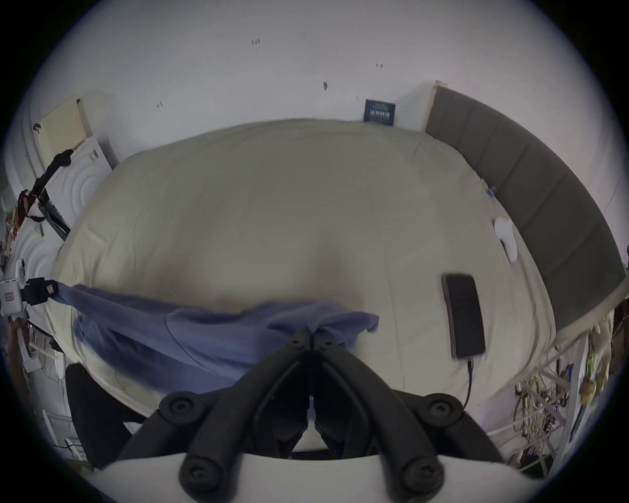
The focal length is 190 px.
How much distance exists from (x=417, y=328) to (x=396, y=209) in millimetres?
259

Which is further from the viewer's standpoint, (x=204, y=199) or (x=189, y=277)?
(x=204, y=199)

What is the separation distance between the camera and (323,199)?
0.401m

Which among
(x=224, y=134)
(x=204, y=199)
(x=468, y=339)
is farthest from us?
(x=224, y=134)

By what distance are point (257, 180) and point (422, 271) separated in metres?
0.431

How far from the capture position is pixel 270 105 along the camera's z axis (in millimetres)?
775

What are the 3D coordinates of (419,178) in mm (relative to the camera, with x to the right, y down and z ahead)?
(303, -210, 456)

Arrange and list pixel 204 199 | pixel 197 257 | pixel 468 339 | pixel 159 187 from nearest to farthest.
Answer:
pixel 468 339
pixel 197 257
pixel 204 199
pixel 159 187

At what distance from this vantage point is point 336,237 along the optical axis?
344 mm

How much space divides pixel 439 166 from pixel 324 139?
426 millimetres

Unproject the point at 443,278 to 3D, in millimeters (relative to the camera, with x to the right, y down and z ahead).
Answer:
(242, 50, 296)

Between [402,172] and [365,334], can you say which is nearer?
[365,334]

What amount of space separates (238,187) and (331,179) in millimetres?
236

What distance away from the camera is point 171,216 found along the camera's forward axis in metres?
0.374

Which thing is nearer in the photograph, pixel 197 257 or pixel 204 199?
pixel 197 257

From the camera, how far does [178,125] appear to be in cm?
75.4

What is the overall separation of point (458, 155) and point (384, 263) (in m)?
0.673

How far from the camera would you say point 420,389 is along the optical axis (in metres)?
0.197

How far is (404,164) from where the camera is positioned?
0.502 metres

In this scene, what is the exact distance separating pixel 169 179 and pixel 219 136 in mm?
372

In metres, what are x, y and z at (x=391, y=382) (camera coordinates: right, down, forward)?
(0.109, 0.186, 0.208)

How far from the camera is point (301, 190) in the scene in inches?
16.52

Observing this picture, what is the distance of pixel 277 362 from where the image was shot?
0.234 feet
